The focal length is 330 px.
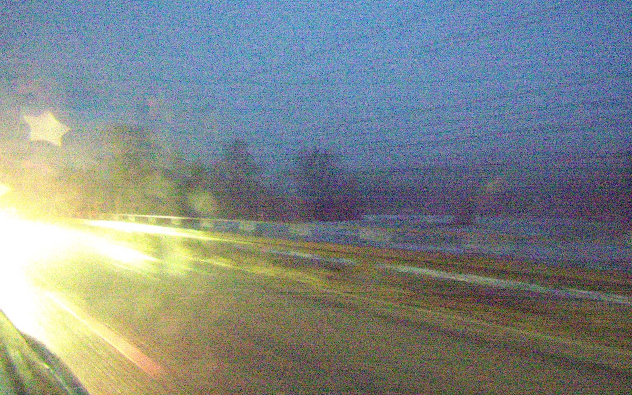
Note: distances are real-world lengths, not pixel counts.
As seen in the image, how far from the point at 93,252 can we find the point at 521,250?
25164mm

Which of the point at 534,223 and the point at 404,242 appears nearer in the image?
the point at 534,223

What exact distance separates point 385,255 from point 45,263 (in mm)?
18516

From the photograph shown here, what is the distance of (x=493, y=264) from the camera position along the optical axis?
1836cm

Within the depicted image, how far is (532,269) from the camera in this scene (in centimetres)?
1709

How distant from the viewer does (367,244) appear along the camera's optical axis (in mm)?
26782

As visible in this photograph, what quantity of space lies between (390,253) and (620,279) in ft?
37.8

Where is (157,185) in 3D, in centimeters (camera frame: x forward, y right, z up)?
(6842, -3209, 229)

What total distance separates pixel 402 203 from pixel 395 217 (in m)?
0.38

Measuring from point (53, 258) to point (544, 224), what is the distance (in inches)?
465

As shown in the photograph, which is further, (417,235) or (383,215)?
(417,235)

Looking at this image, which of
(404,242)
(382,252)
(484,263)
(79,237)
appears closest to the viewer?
(79,237)

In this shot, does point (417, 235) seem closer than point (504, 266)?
No

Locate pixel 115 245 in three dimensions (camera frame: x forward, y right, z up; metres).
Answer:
(13.66, -8.12, -1.96)

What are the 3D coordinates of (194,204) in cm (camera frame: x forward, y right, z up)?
(7832, -2773, -194)

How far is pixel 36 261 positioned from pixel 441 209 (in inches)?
400

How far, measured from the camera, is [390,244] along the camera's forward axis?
26.8 metres

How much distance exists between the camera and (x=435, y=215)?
692 centimetres

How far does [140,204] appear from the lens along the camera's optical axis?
220 feet

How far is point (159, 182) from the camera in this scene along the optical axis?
69.4 m

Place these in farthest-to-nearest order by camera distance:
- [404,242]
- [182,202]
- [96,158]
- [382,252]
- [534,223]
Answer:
1. [96,158]
2. [182,202]
3. [404,242]
4. [382,252]
5. [534,223]

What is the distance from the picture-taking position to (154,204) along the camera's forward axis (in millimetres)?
66908

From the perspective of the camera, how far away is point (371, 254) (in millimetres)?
23050
